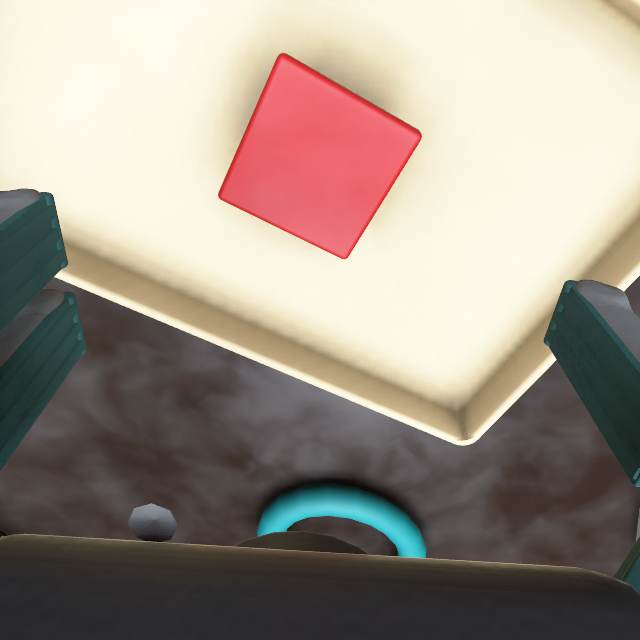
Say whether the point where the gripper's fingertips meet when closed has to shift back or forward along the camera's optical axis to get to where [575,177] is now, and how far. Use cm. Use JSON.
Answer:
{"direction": "forward", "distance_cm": 7.3}

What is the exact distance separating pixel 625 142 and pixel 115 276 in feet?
0.678

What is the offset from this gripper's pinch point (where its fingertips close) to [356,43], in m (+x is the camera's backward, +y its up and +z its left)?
(-0.050, 0.088, -0.014)

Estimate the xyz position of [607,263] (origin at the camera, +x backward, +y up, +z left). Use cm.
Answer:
(-21.6, 2.3, -11.7)

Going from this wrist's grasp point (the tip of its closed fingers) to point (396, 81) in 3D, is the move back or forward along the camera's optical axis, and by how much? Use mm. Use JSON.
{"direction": "forward", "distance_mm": 56}

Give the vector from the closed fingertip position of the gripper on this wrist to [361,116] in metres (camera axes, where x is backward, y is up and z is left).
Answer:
(-0.035, 0.058, -0.014)

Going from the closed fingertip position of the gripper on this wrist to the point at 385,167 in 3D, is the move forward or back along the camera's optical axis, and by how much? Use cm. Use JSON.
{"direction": "forward", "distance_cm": 4.4}

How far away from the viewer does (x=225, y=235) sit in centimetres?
22.3

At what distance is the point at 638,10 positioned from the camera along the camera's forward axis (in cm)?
15.9

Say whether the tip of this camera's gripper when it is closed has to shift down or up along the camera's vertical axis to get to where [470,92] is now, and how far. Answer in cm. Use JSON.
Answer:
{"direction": "up", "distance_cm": 7.5}

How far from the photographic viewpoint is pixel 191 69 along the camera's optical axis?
18.8cm

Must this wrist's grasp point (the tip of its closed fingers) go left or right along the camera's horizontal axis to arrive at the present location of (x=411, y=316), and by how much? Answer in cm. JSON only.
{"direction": "right", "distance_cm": 4.3}

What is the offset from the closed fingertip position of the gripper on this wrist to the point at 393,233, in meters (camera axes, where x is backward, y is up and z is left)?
(-0.088, 0.029, -0.032)

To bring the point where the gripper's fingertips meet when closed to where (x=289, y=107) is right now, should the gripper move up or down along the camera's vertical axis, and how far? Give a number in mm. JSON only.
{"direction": "up", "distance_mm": 60}

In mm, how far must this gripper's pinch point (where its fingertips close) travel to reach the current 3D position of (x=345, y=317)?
112

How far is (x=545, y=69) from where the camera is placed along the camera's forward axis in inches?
7.29

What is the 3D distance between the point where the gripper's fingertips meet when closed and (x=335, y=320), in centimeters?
11.3

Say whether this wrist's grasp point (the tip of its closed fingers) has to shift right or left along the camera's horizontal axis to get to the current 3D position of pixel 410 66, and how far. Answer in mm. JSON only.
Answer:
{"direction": "right", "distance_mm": 33}

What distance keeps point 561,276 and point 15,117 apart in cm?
22.8

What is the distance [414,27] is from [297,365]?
138 mm
